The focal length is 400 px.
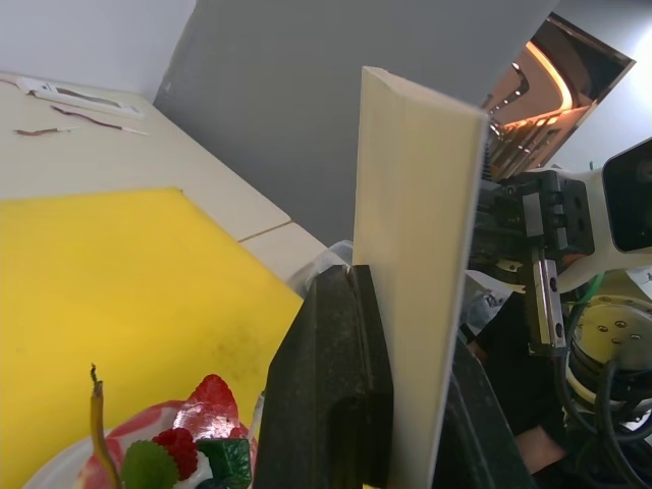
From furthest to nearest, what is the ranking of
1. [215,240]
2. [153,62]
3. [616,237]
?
[153,62], [215,240], [616,237]

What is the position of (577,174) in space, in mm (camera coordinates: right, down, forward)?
(121, -33, 190)

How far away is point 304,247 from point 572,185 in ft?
1.569

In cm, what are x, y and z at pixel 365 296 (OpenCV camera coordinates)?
(0.7, 0.9, 7.1)

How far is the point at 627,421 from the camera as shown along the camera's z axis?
0.874 ft

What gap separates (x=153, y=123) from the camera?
0.714 meters

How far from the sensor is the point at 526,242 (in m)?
0.177

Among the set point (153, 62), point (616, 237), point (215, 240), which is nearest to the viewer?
point (616, 237)

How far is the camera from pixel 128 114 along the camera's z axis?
67.1 centimetres

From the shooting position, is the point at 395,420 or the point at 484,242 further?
the point at 484,242

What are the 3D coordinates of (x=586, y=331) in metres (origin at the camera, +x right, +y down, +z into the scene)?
(0.169, 0.057, 0.256)

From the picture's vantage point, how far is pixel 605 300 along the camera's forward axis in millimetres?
239

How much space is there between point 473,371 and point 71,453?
222 mm

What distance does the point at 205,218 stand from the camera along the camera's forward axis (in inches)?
19.63

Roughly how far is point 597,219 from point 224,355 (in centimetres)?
27.6

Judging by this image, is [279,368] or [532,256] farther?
[532,256]

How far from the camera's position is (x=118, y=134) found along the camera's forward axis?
0.593 meters

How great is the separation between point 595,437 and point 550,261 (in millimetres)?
146

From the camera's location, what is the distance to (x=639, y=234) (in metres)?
0.169

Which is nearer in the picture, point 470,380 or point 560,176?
point 470,380

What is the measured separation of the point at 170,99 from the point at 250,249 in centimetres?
47.2

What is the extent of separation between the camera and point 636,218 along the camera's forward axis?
0.556ft

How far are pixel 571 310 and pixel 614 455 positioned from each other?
10.4 centimetres
